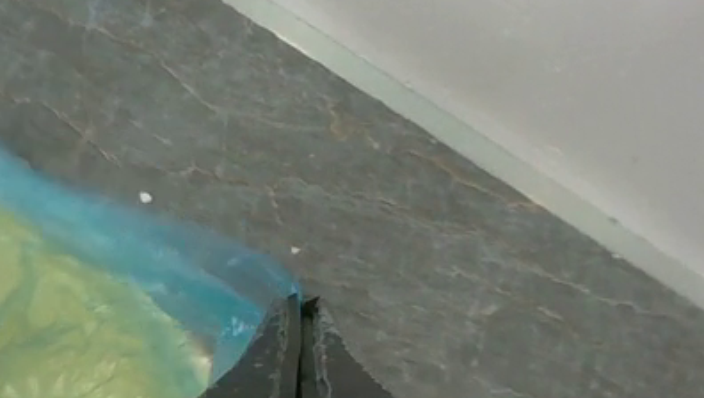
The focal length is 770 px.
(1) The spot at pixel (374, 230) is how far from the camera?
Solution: 48.9 cm.
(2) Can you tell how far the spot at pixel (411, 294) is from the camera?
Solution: 47.7 cm.
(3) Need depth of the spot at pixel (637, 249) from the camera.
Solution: 52.1 cm.
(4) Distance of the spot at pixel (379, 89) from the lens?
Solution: 53.0 cm.
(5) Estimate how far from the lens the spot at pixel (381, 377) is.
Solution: 45.3 cm.
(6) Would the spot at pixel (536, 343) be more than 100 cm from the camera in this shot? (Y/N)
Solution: N.
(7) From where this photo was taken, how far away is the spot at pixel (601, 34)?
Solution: 42.9 cm.
